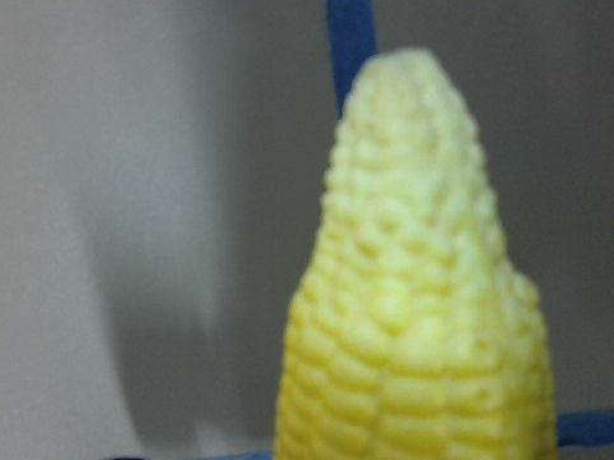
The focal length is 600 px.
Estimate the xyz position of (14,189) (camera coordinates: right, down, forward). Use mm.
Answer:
(-68, -9, 144)

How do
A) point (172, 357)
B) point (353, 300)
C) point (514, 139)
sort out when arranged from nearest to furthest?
point (353, 300), point (514, 139), point (172, 357)

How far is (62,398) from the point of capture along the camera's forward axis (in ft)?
0.530

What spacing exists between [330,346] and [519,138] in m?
0.068

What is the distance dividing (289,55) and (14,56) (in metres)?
0.060

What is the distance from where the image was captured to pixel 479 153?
0.340 feet

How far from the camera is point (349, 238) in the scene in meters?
0.101

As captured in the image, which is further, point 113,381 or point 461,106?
point 113,381

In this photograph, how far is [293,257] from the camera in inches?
5.72

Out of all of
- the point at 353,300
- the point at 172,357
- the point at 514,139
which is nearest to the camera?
the point at 353,300

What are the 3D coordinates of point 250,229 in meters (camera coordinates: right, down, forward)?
(-0.013, 0.000, 0.144)

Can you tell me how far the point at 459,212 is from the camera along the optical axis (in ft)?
0.322

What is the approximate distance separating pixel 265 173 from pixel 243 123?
0.012 metres

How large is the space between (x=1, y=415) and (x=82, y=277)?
47 mm

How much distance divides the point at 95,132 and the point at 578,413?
13.9 cm

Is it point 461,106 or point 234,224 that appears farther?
point 234,224

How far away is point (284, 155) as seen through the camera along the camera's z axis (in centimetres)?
13.7

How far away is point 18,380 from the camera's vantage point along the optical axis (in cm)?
16.0

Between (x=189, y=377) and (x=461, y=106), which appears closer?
(x=461, y=106)

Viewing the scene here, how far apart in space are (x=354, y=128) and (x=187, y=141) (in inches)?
1.95

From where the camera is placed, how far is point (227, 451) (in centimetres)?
16.4

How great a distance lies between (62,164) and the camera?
0.142m

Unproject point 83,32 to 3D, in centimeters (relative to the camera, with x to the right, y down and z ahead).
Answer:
(-4.8, -4.3, 13.2)
